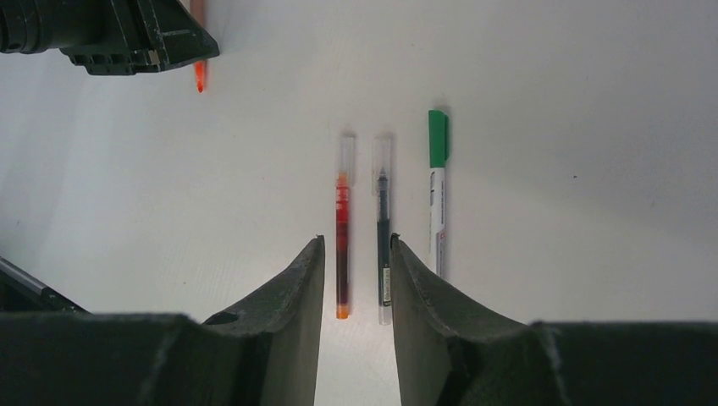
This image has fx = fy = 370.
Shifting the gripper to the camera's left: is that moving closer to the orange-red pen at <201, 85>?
yes
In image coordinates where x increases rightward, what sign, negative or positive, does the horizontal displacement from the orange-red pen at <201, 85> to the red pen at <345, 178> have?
positive
